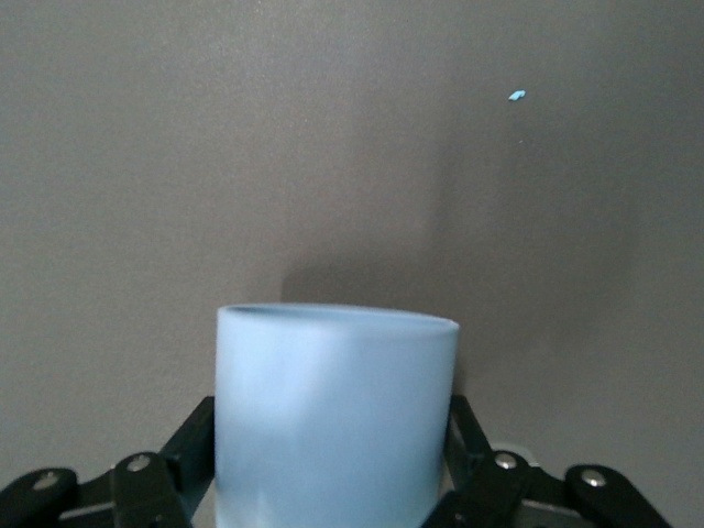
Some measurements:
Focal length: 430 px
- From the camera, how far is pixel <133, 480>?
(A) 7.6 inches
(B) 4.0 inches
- B
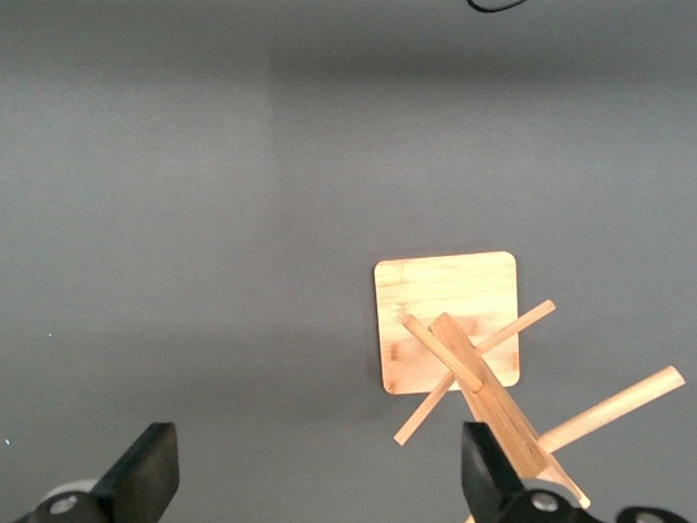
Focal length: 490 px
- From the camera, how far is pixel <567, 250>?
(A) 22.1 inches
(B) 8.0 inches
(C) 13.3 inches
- A
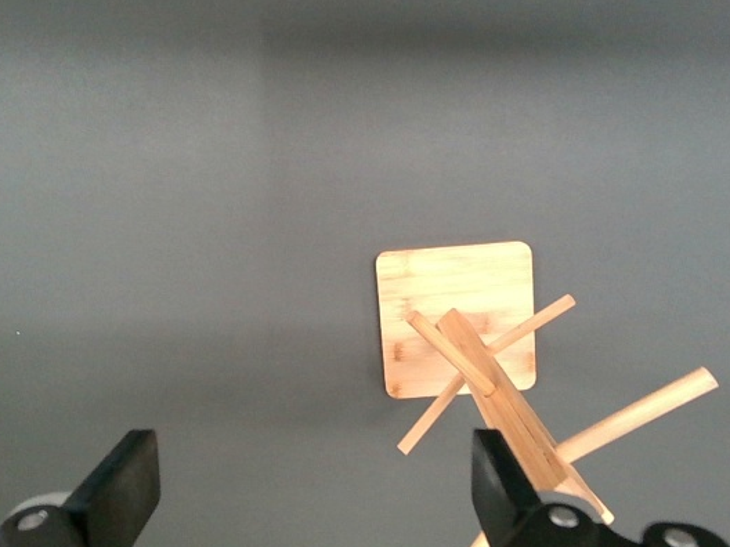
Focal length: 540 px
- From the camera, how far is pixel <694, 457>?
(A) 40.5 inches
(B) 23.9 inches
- B
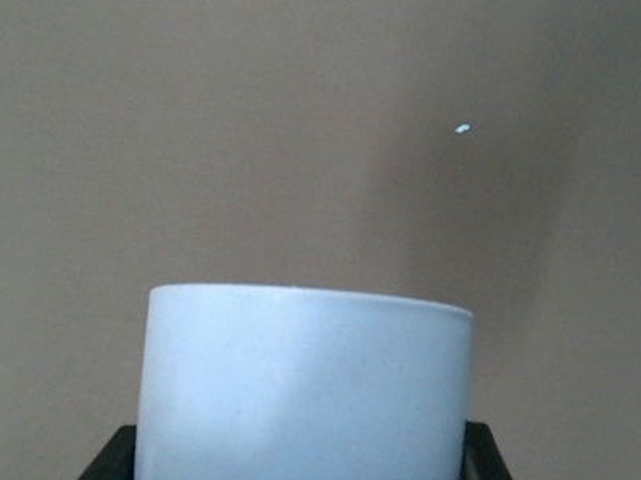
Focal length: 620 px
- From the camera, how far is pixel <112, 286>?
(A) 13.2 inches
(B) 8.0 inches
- A
